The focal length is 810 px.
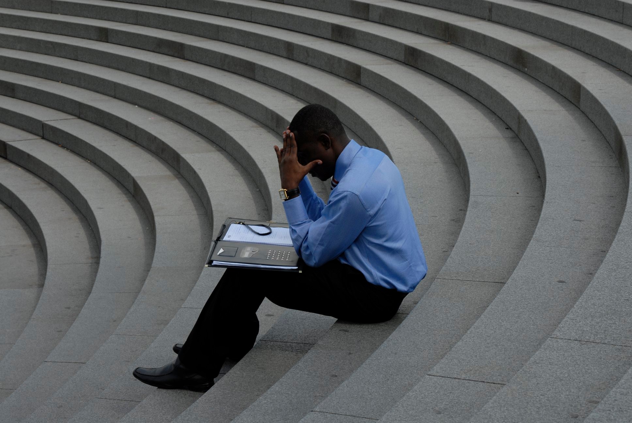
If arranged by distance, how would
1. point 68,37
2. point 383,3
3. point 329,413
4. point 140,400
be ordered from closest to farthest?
point 329,413
point 140,400
point 383,3
point 68,37

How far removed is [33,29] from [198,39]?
3105 mm

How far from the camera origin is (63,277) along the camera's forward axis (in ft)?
23.0

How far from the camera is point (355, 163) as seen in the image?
11.8 ft

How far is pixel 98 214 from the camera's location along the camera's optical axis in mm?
7836

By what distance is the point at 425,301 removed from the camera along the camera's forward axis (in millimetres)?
3975

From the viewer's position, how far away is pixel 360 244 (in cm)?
367

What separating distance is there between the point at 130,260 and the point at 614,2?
196 inches

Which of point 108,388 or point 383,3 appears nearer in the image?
point 108,388

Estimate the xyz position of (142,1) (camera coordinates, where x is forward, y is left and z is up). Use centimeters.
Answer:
(1197, 257, 311)

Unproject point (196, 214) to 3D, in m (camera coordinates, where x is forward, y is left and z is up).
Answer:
(7.36, 1.09, -0.03)

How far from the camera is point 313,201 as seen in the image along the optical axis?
13.3 feet

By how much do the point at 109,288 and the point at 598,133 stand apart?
12.9ft

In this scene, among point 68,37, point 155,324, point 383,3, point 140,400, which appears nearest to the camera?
point 140,400

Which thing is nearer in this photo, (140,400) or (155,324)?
(140,400)

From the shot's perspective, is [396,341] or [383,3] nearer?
[396,341]

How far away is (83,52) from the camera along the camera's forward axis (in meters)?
11.2

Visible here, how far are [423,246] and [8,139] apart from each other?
672cm

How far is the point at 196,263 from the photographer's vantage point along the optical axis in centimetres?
642

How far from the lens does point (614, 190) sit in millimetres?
4883

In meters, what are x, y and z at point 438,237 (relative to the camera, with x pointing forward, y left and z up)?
(5.02, -0.76, -0.16)

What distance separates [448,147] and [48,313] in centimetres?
344

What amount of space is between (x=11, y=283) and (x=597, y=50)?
5600mm
